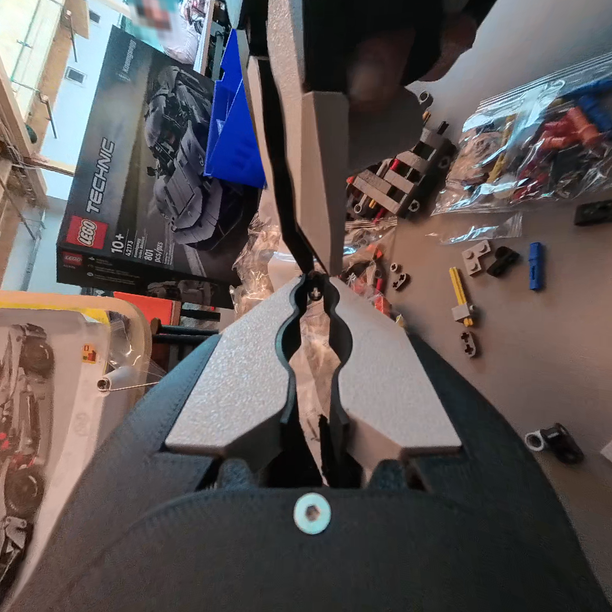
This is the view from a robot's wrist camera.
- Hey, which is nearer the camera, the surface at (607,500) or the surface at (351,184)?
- The surface at (607,500)
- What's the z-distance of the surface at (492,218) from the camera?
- 16.9 cm
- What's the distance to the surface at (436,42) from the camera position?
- 10.1 cm
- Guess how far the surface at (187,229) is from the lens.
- 47.9 cm
